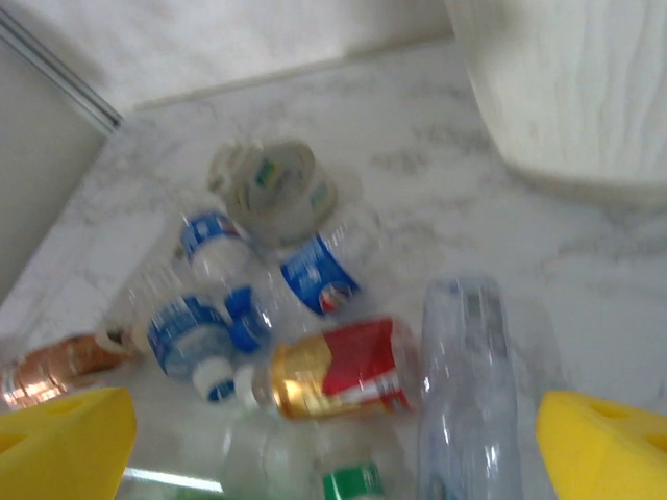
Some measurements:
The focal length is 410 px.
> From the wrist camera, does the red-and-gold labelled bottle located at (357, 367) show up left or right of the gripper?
right
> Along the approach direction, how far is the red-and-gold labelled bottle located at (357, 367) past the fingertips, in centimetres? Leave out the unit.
12.8
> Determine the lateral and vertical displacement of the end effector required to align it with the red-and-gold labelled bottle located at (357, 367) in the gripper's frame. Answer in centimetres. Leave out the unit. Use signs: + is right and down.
1.3, 9.5
